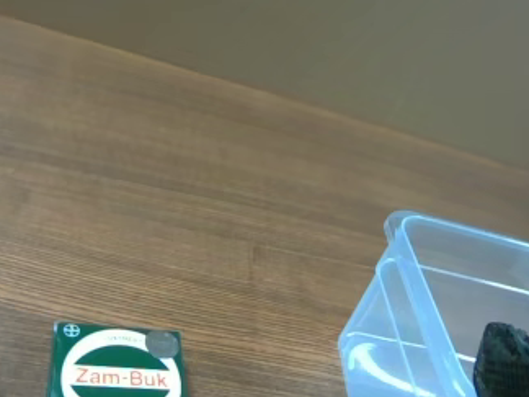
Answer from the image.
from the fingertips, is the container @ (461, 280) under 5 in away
no
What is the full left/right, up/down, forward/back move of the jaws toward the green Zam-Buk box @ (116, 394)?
left by 1.9 in, down by 4.9 in, forward by 3.8 in
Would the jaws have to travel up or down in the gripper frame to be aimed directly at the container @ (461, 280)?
down
